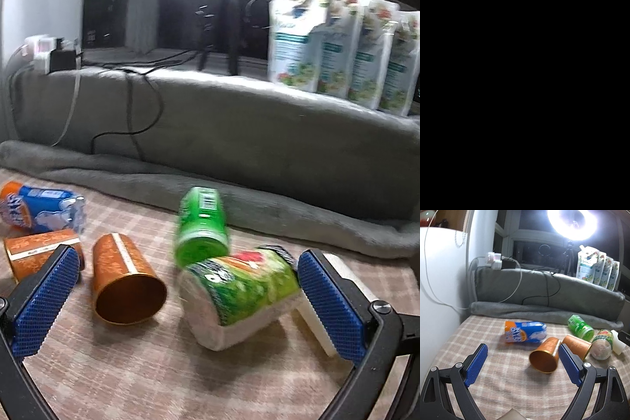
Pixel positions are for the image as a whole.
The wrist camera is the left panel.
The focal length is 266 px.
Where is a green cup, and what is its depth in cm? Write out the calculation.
Location: (201, 222)
Edges: (176, 229), (225, 222)
Apparent span = sqrt((225 - 176)^2 + (229 - 222)^2) = 49 px
Real span: about 5.8 cm
Depth = focal length * real span / apparent span = 266 * 5.8 / 49 = 31.5 cm
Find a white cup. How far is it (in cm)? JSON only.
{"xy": [315, 326], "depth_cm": 20.8}
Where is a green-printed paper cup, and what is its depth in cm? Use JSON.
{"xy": [240, 293], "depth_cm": 19.1}
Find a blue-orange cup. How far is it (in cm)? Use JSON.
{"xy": [42, 207], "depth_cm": 30.5}
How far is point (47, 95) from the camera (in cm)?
45.5
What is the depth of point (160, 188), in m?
0.406
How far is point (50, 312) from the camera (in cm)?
7.7
